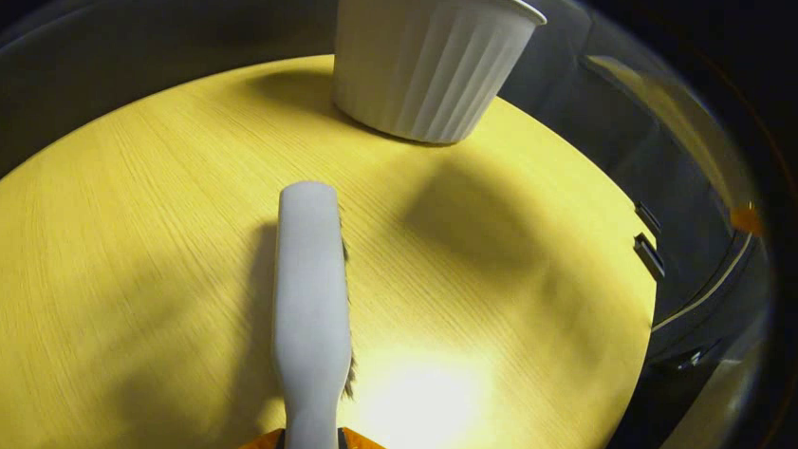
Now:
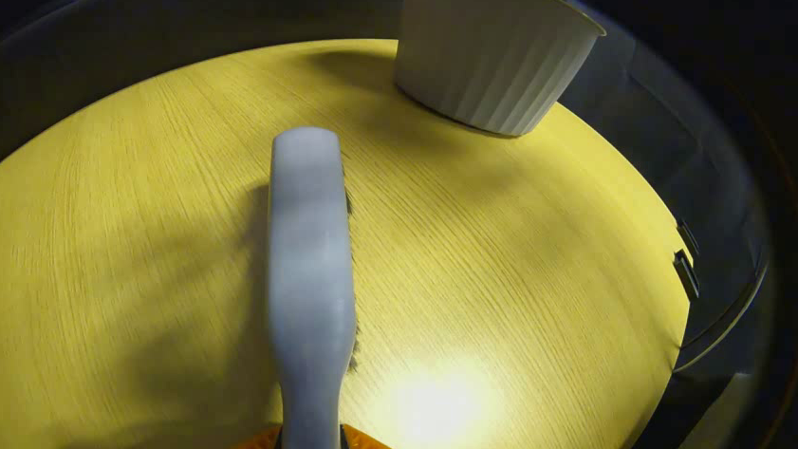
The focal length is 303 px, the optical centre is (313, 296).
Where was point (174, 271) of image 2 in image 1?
[150, 315]
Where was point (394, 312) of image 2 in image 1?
[360, 332]
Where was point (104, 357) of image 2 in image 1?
[99, 403]
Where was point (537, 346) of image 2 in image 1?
[500, 343]
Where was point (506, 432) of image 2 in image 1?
[483, 425]
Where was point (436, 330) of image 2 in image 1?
[402, 343]
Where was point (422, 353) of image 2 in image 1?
[392, 365]
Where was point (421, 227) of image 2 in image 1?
[375, 247]
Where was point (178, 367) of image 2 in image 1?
[171, 406]
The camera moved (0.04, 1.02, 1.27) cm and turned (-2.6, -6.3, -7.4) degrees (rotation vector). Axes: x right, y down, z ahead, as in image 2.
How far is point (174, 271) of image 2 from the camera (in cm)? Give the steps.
Same point in image 1: (150, 315)
Lens distortion: too large to triangulate
Estimated depth ≈ 16.2 cm
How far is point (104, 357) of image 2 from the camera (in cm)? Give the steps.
Same point in image 1: (99, 403)
Lens distortion: too large to triangulate
Estimated depth ≈ 14.3 cm
